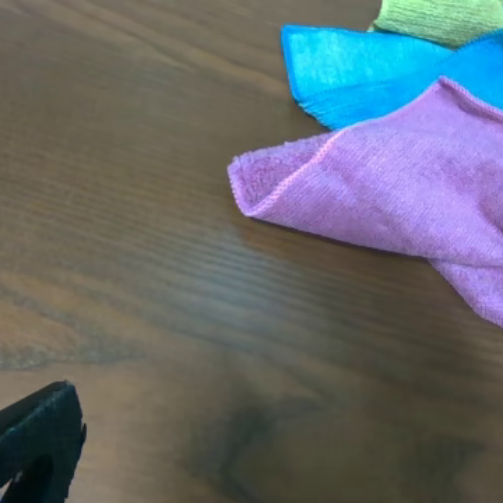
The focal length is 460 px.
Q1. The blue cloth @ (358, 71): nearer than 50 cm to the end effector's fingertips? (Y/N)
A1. Y

